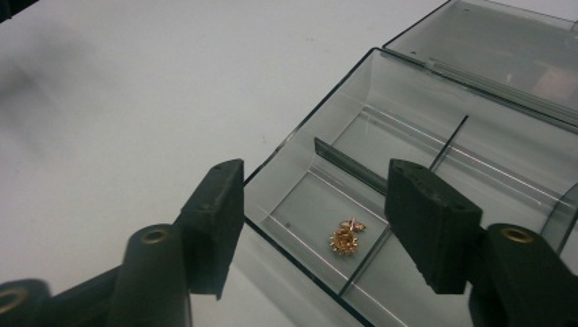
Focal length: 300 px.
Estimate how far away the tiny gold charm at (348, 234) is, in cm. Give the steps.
Actual span ≈ 1.9 cm
Edges: (338, 253), (355, 222)
Span in pixels = √((355 − 338)² + (253 − 222)²) = 35 px
Distance = focal length × actual span ÷ span in pixels = 300 × 1.9 ÷ 35 = 16.3 cm
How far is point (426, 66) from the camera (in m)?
0.156
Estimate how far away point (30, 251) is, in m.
0.192
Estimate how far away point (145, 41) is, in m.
0.288
